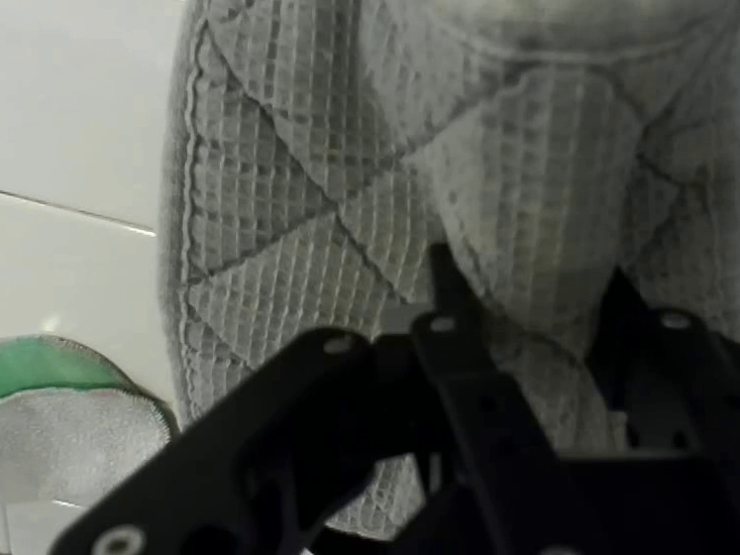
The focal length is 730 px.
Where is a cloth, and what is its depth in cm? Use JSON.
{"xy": [423, 102], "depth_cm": 13.0}
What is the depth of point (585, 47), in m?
0.107
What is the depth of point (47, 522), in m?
0.459
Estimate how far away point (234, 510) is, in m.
0.086
